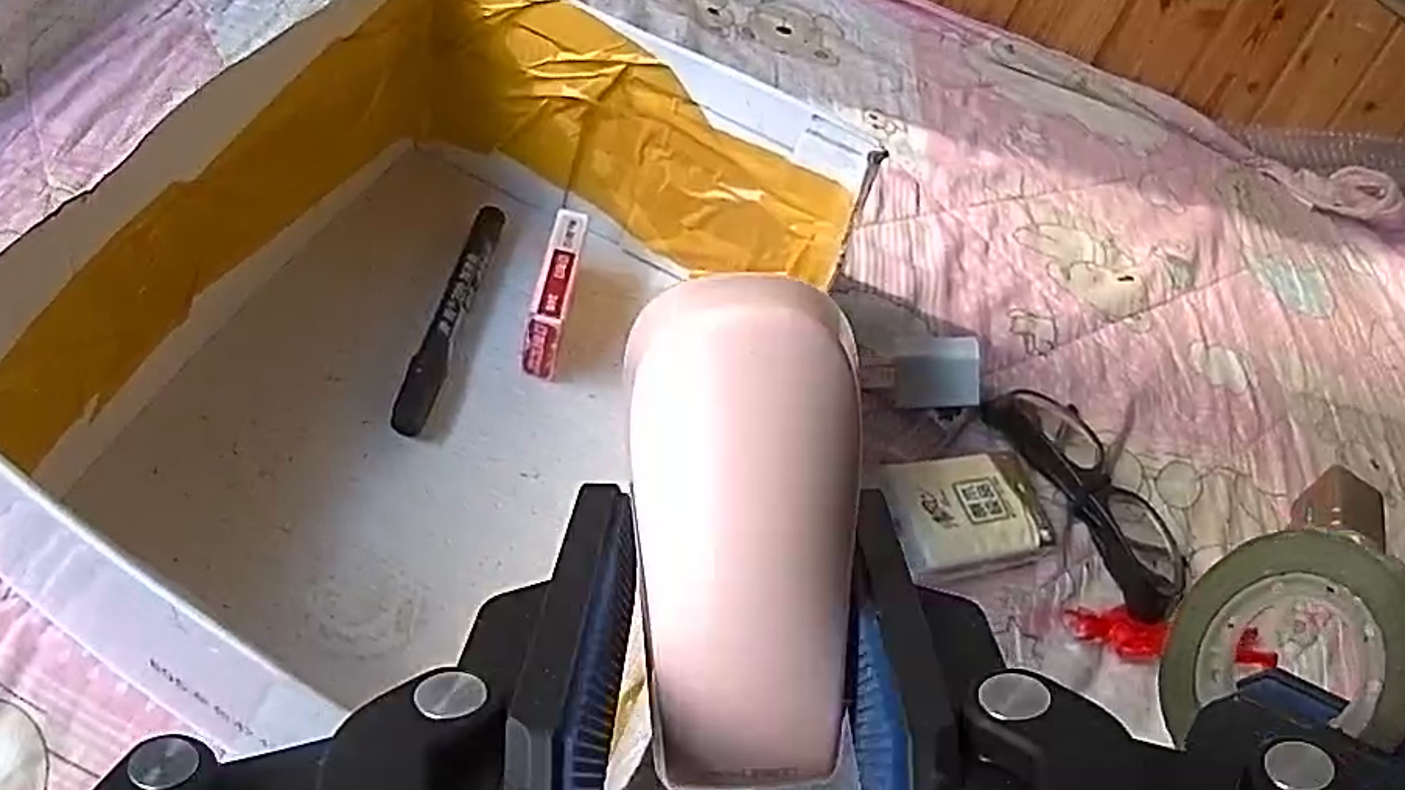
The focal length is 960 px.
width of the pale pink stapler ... 22 millimeters
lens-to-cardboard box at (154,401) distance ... 331 millimeters
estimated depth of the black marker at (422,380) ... 375 millimeters
